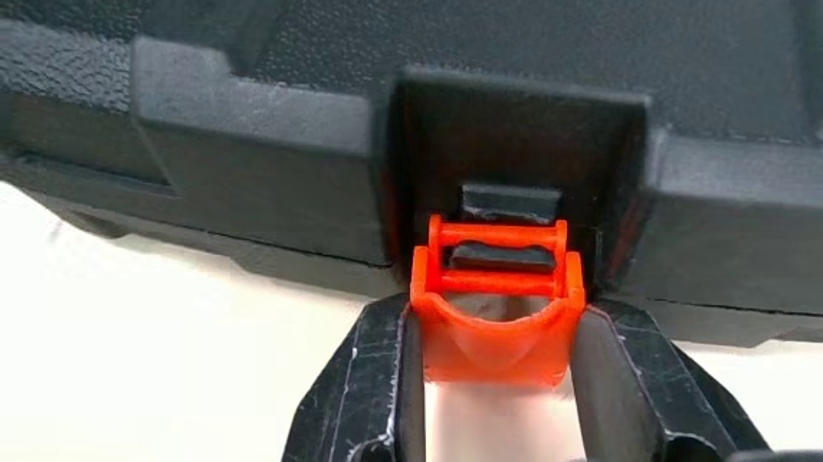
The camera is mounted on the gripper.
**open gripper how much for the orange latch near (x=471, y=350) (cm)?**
3.0 cm

